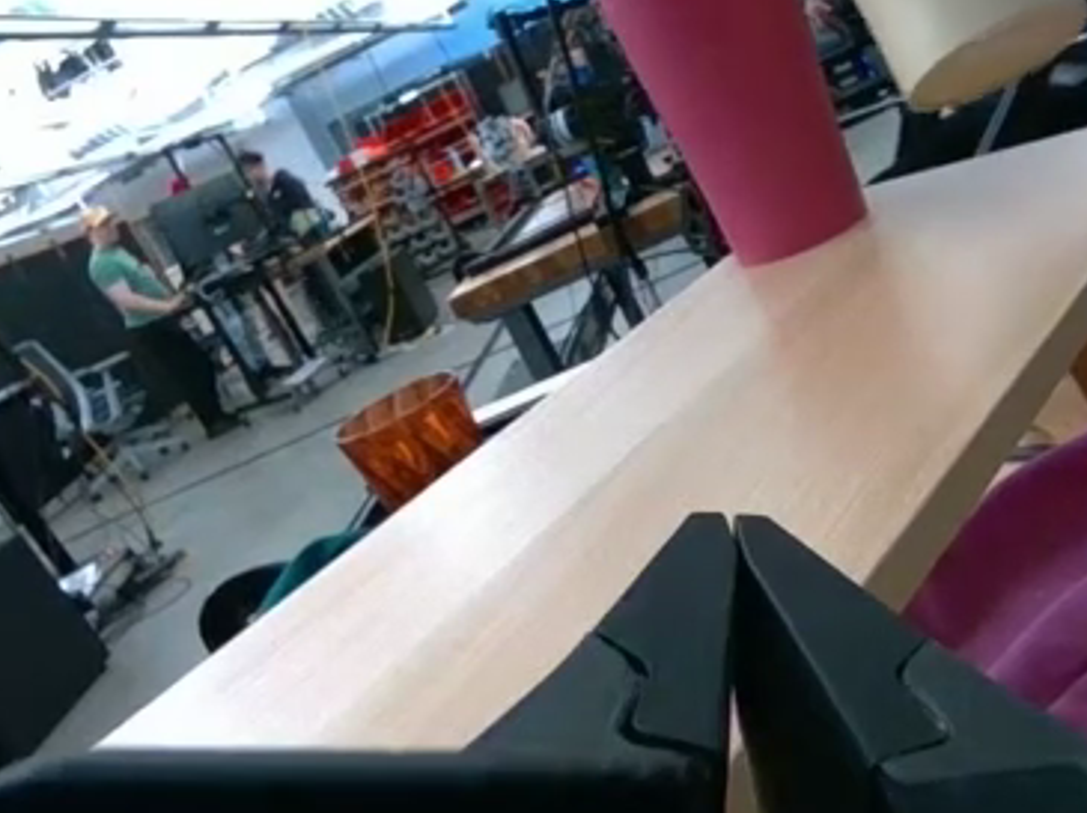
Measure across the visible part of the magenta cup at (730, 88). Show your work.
Actual size ≈ 6.7 cm
Edges: (660, 112), (818, 60)
Size in the image = sqrt((818 - 660)^2 + (112 - 60)^2) = 166 px
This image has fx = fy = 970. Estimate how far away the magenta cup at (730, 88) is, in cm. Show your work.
Depth = focal length * actual size / size in the image = 970 * 6.7 / 166 = 39.2 cm
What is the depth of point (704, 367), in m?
0.300
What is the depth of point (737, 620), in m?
0.087
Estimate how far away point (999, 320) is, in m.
0.230
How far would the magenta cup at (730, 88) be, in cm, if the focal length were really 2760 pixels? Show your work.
Depth = focal length * actual size / size in the image = 2760 * 6.7 / 166 = 111.4 cm
